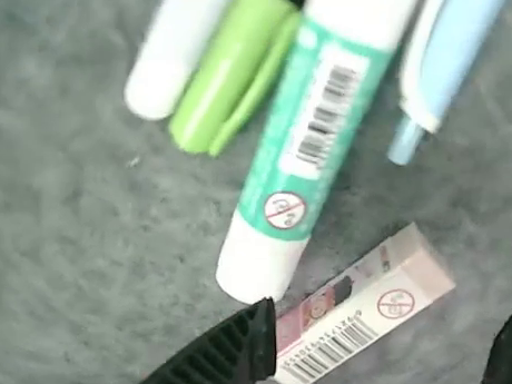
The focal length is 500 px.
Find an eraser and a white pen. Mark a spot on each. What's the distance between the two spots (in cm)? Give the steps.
Eraser: pixel (364, 305), depth ≈ 13.2 cm
White pen: pixel (180, 38), depth ≈ 10.4 cm
Offset in the image plane ≈ 7.1 cm
Depth offset = 13.2 − 10.4 = 2.8 cm
Distance = √(offset in the image plane² + depth offset²) = √(7.1² + 2.8²) = 7.6 cm
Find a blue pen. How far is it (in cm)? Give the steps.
Location: (448, 50)
Opposite edges: (407, 44), (468, 72)
Apparent span = √((468 − 407)² + (72 − 44)²) = 67 px
Actual span ≈ 1.4 cm
Distance = focal length × actual span / apparent span = 500 × 1.4 / 67 = 10.4 cm
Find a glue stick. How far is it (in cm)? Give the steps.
Location: (315, 128)
Opposite edges: (267, 116), (346, 152)
Apparent span = √((346 − 267)² + (152 − 116)²) = 87 px
Actual span ≈ 1.9 cm
Distance = focal length × actual span / apparent span = 500 × 1.9 / 87 = 10.9 cm
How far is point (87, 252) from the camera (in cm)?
14.2
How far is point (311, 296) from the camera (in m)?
0.148
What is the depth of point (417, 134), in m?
0.116
